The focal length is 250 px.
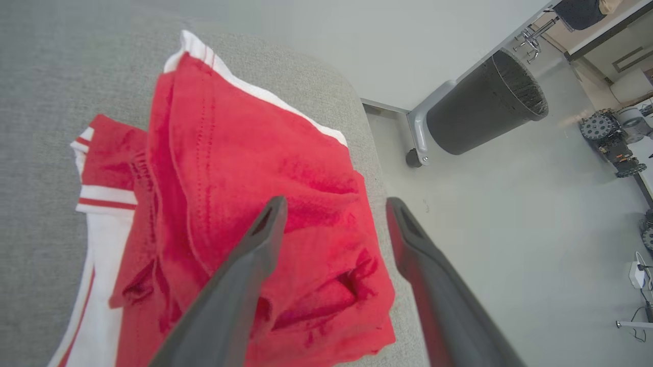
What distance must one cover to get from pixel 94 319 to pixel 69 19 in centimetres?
22.9

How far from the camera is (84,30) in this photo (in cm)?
18.9

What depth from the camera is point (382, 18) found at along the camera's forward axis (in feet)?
1.847

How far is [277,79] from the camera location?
0.272 meters

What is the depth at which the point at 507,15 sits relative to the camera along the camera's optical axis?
0.603m

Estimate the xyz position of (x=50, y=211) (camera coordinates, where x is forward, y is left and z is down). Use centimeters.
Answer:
(13.7, 15.9, 1.7)

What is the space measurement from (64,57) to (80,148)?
83 mm

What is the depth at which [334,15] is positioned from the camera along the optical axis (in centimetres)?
54.2

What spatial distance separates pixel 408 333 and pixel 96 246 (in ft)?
0.740

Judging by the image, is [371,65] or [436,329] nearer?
[436,329]

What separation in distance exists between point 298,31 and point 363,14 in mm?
150

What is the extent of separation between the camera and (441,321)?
2.43 inches

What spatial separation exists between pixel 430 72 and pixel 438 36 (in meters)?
0.129

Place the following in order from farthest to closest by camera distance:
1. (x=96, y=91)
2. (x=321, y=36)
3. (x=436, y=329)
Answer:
(x=321, y=36) > (x=96, y=91) > (x=436, y=329)

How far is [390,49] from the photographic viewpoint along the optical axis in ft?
2.135

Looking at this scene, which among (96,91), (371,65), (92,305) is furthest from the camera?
(371,65)

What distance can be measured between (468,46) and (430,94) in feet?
0.639

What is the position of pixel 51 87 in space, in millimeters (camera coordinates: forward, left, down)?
(161, 187, -65)

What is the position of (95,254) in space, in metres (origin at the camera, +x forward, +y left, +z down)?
(0.135, 0.128, 0.040)

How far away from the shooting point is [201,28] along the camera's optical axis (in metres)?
0.251

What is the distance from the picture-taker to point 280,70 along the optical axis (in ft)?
0.928

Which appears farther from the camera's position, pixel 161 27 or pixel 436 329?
pixel 161 27
